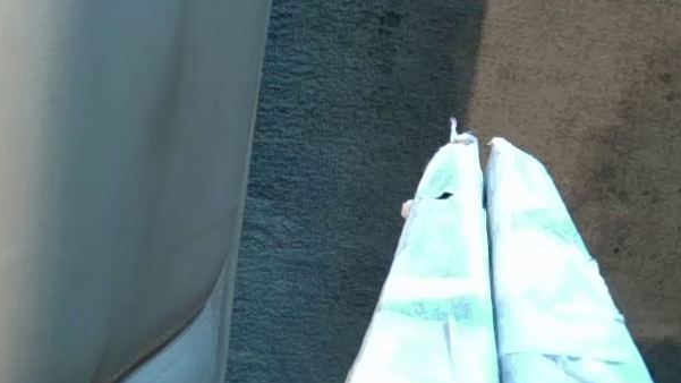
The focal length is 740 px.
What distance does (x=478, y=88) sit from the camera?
1.842 feet

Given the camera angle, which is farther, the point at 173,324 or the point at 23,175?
the point at 173,324

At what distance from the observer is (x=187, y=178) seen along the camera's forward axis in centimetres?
27.9

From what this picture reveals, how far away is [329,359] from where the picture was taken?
59.9 centimetres

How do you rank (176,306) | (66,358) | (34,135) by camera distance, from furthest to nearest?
(176,306) → (66,358) → (34,135)

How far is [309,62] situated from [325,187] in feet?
0.320

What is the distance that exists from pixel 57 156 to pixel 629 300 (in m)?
0.492

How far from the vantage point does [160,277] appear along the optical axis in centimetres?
28.0

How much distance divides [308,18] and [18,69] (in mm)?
421

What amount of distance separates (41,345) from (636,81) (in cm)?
48.0

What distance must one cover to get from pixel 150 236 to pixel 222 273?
166 millimetres

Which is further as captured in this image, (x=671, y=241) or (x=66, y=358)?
(x=671, y=241)

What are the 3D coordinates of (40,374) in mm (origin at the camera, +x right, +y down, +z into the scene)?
(-75, 46, 192)

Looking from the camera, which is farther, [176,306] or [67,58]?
[176,306]

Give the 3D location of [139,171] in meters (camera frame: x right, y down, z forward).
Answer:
(-0.058, -0.006, 0.223)

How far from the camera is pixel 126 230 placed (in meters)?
0.225

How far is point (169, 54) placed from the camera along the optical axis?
0.223m

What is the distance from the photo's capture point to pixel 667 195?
1.804 ft

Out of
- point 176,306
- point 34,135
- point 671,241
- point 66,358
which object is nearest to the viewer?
point 34,135

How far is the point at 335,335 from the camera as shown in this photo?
597 mm

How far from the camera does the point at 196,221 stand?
0.313 meters

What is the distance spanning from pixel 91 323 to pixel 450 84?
0.403 m

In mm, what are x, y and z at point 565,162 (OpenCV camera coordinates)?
(176, -22, 558)
